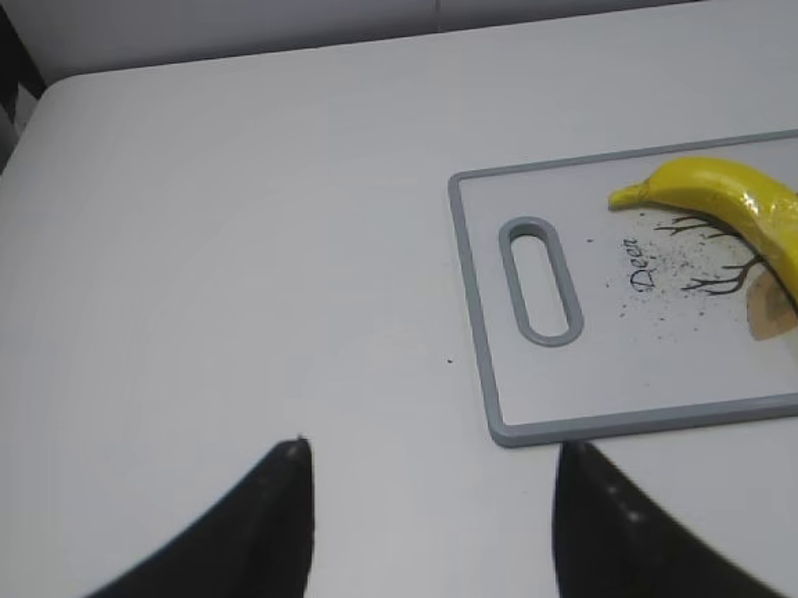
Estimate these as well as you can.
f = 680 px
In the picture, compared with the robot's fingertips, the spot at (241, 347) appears higher.
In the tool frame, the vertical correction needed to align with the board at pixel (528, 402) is 0.108 metres down.
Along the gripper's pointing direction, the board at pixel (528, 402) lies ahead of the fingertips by 0.239 metres.
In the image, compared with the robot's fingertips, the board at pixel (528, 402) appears higher.
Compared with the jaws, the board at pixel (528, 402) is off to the right.
